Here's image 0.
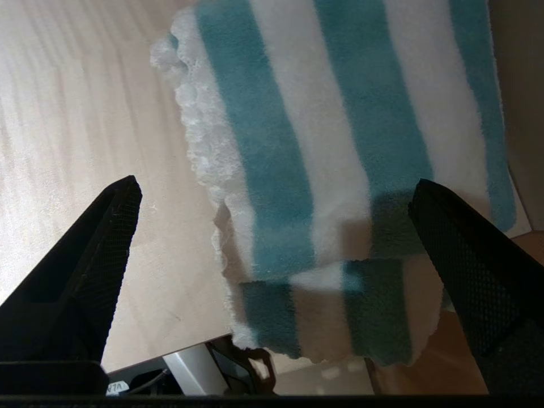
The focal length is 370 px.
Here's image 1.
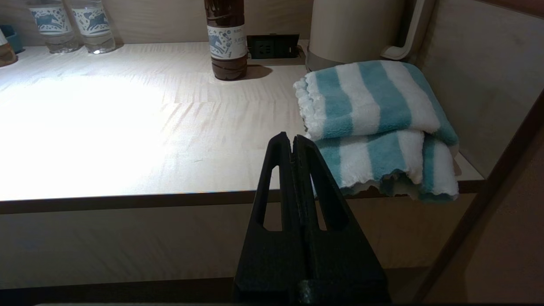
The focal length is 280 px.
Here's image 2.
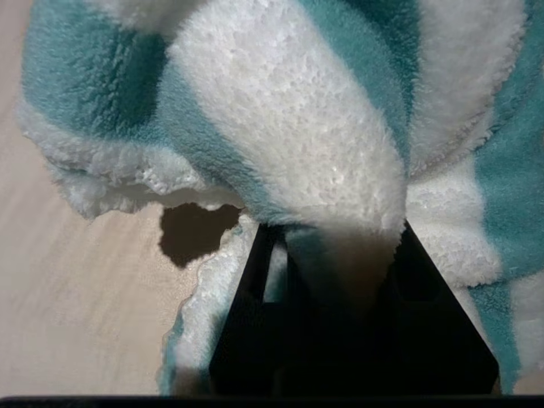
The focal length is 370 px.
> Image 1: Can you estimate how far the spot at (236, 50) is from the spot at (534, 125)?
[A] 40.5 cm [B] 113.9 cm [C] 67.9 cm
A
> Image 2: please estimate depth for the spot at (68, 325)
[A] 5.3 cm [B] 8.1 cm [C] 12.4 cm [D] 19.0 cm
D
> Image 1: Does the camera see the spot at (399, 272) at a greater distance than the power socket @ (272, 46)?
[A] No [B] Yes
A
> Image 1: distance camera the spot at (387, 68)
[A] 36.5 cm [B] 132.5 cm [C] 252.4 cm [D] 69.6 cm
A
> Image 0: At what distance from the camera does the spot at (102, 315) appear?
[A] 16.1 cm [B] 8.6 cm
B
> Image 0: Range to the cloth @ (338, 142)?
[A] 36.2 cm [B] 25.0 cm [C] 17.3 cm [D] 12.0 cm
C
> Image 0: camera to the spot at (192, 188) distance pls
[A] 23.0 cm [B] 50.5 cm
A
